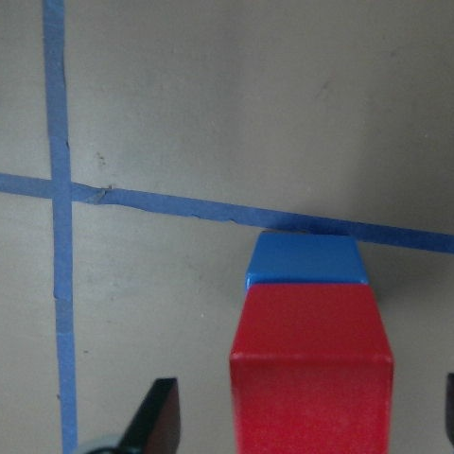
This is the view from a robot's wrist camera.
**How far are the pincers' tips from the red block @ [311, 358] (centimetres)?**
3.4 cm

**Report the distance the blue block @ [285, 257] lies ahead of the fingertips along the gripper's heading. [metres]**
0.035 m

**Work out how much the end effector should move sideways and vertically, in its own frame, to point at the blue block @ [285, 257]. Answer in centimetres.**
left: 0.8 cm, up: 4.1 cm

